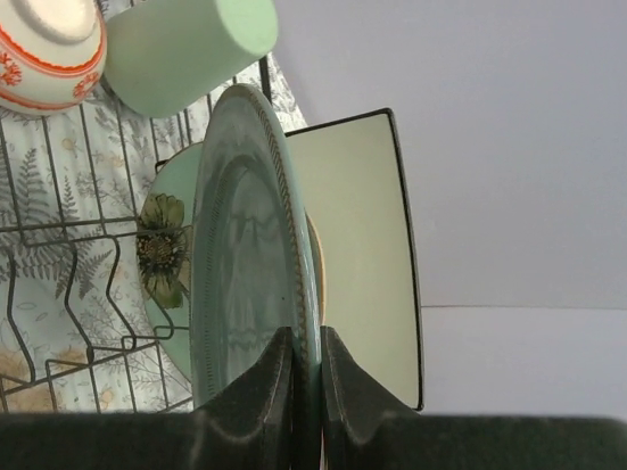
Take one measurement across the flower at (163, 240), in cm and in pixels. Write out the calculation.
Real size ≈ 9.5 cm
Endpoints: (161, 305), (166, 195)
Size in pixels = √((166 − 161)² + (305 − 195)²) = 110 px
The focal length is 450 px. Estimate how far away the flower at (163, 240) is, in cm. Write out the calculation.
Distance from the camera = focal length × real size / size in pixels = 450 × 9.5 / 110 = 38.9 cm
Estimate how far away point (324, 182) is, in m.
0.333
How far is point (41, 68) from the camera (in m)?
0.282
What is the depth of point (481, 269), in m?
0.682
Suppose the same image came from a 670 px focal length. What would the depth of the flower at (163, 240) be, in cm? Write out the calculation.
Distance from the camera = focal length × real size / size in pixels = 670 × 9.5 / 110 = 57.9 cm
